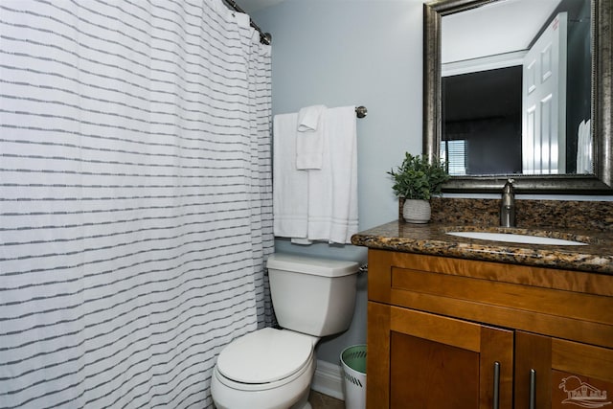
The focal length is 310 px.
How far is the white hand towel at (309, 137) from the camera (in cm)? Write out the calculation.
Opposite edges: (312, 106), (308, 170)
True size: about 34.2 cm
Size in pixels = sqrt((312 - 308)^2 + (170 - 106)^2) = 64 px
Distance = focal length * true size / size in pixels = 310 * 34.2 / 64 = 165.7 cm
